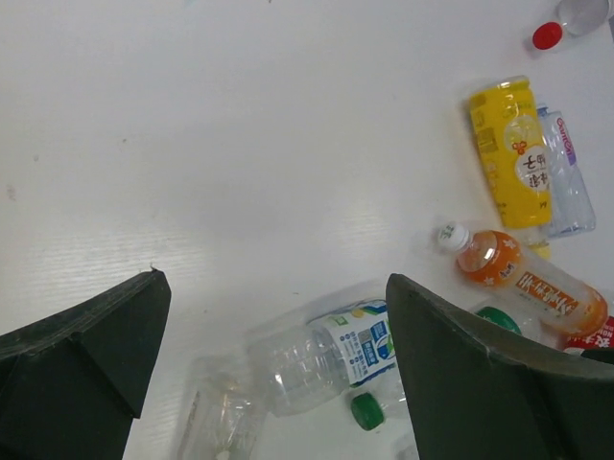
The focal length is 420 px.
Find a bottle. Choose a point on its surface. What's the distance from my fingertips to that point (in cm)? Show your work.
Where the fingertips would meet: at (275, 280), depth ≈ 14.9 cm
Bottle: at (499, 264), depth ≈ 43.8 cm
Forward = object depth - fingertip depth = 43.8 - 14.9 = 28.9 cm
Right of the fingertips ≈ 22.7 cm
Down from the fingertips ≈ 1.5 cm
Straight-line distance = √(forward² + right² + down²) = √(28.9² + 22.7² + 1.5²) = 36.8 cm
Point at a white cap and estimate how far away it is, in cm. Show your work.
Pixel: (454, 234)
Edges: (442, 249), (463, 227)
Size in the image = √((463 - 442)² + (249 - 227)²) = 30 px
Real size ≈ 3.2 cm
Distance from the camera = focal length × real size / size in the image = 420 × 3.2 / 30 = 44.8 cm
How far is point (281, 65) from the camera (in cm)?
45.1
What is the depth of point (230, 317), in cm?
39.6
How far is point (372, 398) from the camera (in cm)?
38.9
